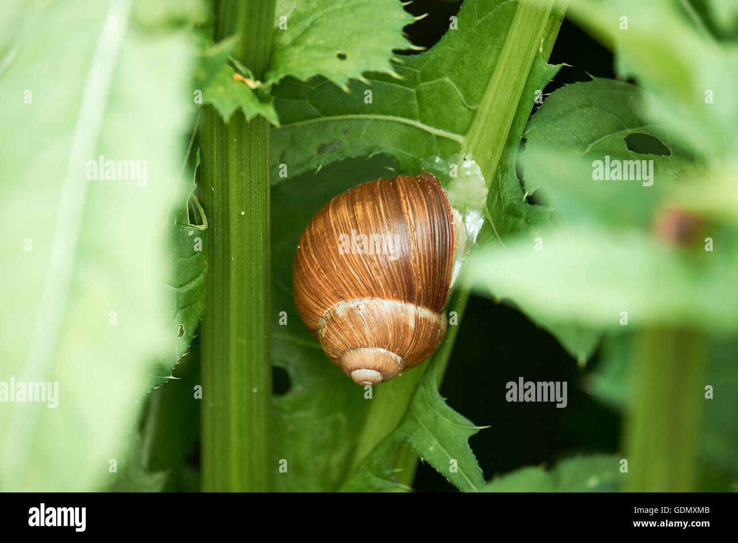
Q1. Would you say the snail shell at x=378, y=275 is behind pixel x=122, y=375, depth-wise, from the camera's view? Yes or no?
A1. yes

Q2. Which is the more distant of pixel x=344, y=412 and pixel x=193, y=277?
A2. pixel x=344, y=412

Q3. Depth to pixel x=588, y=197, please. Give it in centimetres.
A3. 9.6

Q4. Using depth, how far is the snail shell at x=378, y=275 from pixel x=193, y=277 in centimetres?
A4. 3.3

